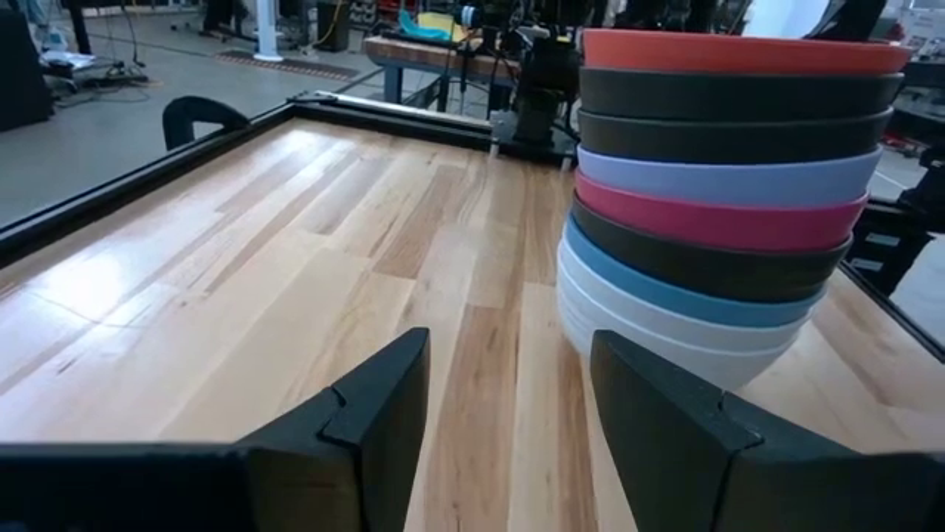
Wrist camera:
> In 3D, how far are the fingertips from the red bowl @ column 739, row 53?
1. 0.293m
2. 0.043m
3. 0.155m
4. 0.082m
3
